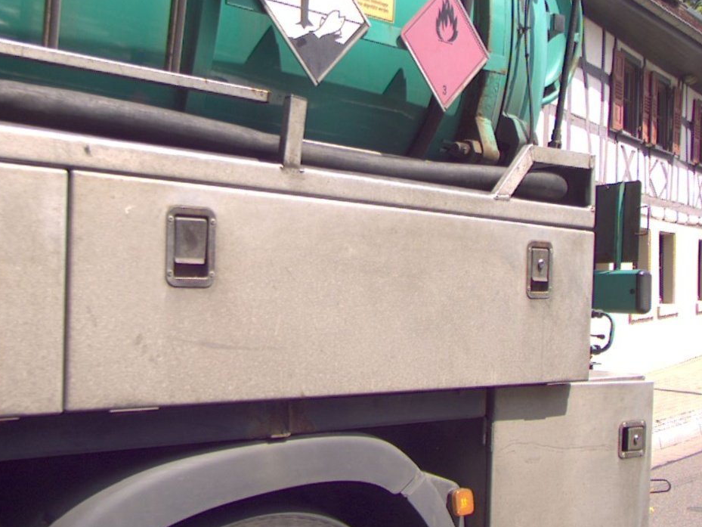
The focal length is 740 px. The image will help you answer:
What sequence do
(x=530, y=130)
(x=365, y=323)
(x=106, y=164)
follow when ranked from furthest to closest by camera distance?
(x=530, y=130)
(x=365, y=323)
(x=106, y=164)

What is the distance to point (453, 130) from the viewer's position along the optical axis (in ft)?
7.91

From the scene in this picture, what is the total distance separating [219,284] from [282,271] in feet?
0.40

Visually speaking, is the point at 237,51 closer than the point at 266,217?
No

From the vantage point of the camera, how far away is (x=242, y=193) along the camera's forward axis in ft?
4.26

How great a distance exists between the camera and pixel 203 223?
1238mm

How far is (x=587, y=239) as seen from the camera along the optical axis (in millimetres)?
2205

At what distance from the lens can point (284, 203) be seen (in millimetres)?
1342

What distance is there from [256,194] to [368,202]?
1.20ft

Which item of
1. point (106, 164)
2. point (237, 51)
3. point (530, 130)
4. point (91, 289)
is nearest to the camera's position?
point (91, 289)

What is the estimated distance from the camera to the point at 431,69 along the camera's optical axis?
2305 millimetres

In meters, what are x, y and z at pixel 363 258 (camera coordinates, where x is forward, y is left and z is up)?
(1.68, -0.02, 0.01)

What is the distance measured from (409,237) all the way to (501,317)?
341 mm

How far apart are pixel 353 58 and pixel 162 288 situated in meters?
1.12

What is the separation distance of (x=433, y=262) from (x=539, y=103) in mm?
1117

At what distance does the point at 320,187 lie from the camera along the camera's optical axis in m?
1.61

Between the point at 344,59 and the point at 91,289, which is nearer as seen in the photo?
the point at 91,289

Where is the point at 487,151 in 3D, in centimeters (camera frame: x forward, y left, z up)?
(247, -42, 34)

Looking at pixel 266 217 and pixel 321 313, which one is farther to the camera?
pixel 321 313

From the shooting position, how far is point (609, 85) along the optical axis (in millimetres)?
2785

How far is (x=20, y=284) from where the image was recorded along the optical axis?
1.31 m

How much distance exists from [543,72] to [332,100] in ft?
2.57

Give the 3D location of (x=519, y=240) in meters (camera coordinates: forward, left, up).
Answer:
(1.88, -0.40, 0.05)
